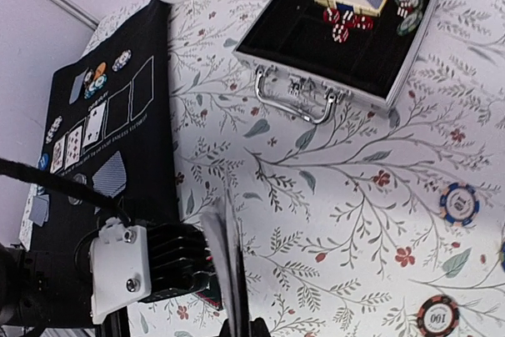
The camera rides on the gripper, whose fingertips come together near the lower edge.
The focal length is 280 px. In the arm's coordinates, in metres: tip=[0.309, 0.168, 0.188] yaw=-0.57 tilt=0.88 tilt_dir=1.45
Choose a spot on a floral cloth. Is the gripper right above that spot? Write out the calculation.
Floral cloth: at (350, 245)
Going straight down, the gripper lands at: (332, 292)
Gap right in the image ≈ 0.019 m
Gap up in the image ≈ 0.042 m
Image right, in the arm's axes = (cos(yaw), sin(yaw)) = (cos(-0.57), sin(-0.57)) = (0.842, -0.540)
Image up, in the arm's axes = (-sin(yaw), cos(yaw)) = (0.540, 0.842)
Move = gap right * image right + gap up * image up = 0.019 * (0.842, -0.540) + 0.042 * (0.540, 0.842) = (0.039, 0.025) m
Target = tip + move = (0.309, 0.168) + (0.039, 0.025) = (0.348, 0.193) m
Distance to move = sqrt(0.039^2 + 0.025^2) = 0.046 m
Lined up (within 0.02 m)? 0.046 >= 0.02, so no
